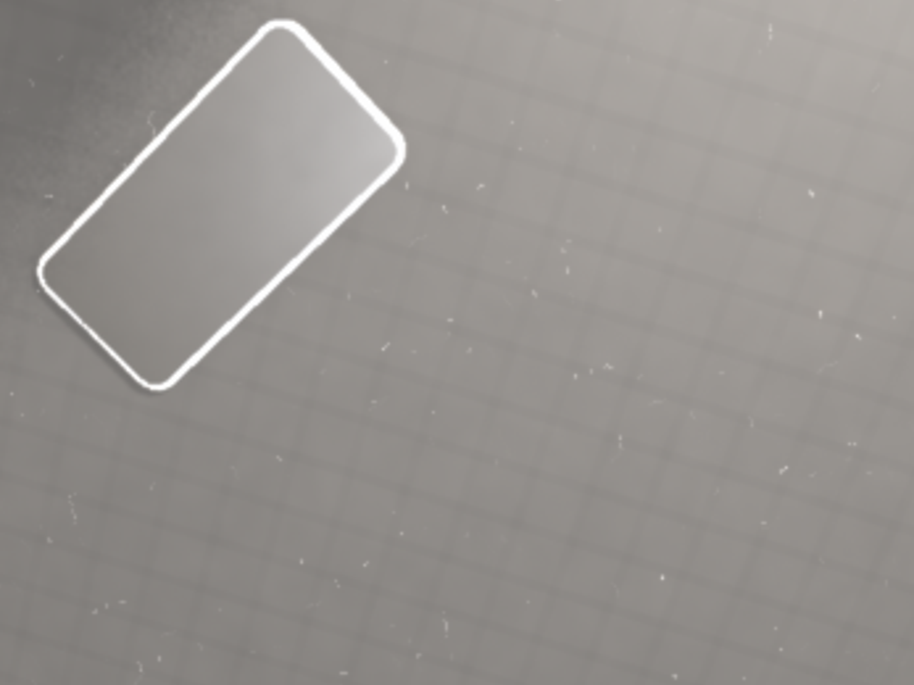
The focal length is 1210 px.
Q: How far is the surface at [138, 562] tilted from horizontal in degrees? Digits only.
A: 0
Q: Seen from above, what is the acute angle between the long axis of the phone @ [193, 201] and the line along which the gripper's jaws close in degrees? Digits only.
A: 43
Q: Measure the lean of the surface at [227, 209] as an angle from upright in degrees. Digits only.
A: 90
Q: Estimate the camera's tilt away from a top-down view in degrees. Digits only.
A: 16
